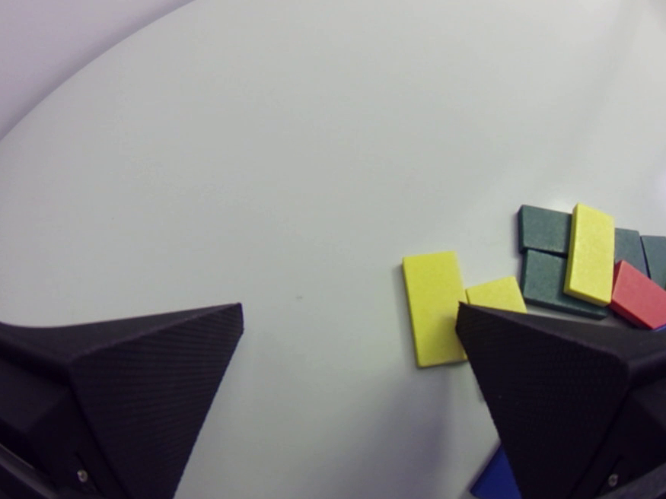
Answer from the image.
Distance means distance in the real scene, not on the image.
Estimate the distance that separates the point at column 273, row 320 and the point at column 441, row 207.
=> The point at column 441, row 207 lies at a distance from the point at column 273, row 320 of about 8.4 centimeters.
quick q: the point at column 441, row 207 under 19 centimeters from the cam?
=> yes
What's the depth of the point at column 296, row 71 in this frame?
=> The point at column 296, row 71 lies at roughly 19.5 centimeters from the camera.
